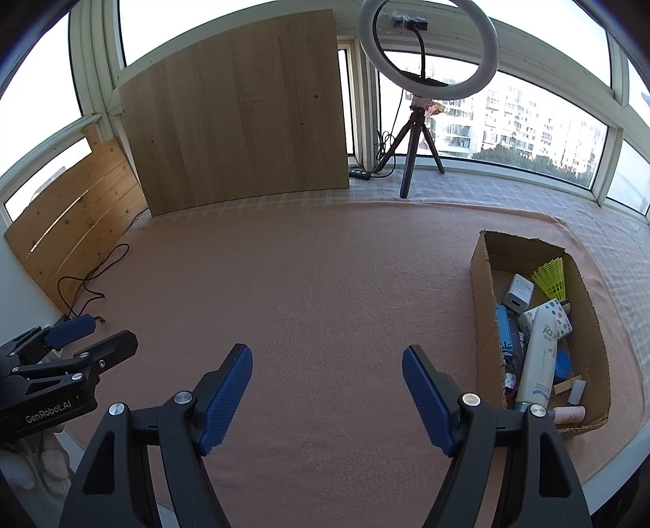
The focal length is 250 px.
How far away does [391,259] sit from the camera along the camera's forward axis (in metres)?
0.36

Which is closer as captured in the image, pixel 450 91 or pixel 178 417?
pixel 178 417

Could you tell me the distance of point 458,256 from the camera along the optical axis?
34.9 cm

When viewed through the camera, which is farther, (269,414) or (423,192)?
(423,192)

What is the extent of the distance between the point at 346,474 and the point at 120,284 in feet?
1.75

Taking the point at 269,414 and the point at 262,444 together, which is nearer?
the point at 262,444

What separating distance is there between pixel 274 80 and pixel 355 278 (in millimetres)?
417

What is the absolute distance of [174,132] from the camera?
1.412ft

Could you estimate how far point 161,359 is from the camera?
281mm

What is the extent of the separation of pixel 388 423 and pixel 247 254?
328mm

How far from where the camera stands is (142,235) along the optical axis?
515mm

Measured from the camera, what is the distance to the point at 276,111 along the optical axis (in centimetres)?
41.2

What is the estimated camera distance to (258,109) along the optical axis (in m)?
0.41

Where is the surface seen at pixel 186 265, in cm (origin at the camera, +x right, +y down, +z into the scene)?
(-25.2, -3.1, 40.5)

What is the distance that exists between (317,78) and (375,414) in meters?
0.55

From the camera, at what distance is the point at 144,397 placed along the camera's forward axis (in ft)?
0.80

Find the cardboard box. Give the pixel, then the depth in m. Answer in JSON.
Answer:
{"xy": [484, 293], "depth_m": 0.252}

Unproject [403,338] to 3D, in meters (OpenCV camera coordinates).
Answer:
(0.088, 0.065, 0.273)
